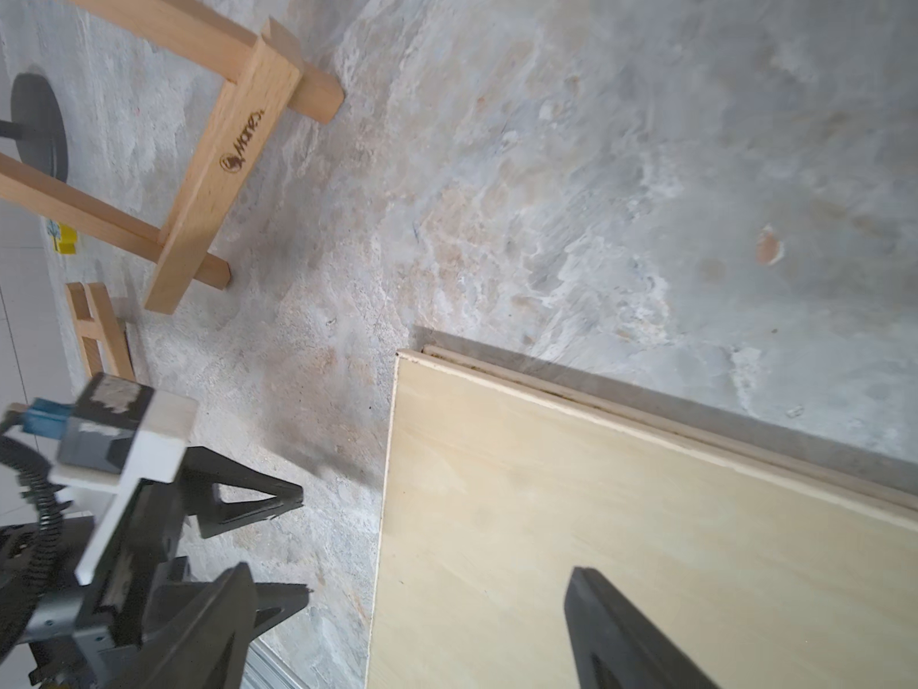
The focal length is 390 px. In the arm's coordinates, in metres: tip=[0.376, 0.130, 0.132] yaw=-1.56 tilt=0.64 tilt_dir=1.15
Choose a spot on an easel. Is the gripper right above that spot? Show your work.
Easel: pixel (225, 148)
Where the gripper would land: (545, 428)
Error right in the image ≈ -0.153 m
Error up in the image ≈ 0.126 m
Image right, in the arm's axes = (cos(yaw), sin(yaw)) = (cos(-1.56), sin(-1.56)) = (0.011, -1.000)
Image up, in the arm's axes = (-sin(yaw), cos(yaw)) = (1.000, 0.011)
Move = error right × image right + error up × image up = -0.153 × (0.011, -1.000) + 0.126 × (1.000, 0.011) = (0.124, 0.154) m
Target = tip + move = (0.376, 0.130) + (0.124, 0.154) = (0.500, 0.284) m
Length of the move = √(0.124² + 0.154²) = 0.198 m
Lined up (within 0.02 m)? 0.198 ≥ 0.02, so no
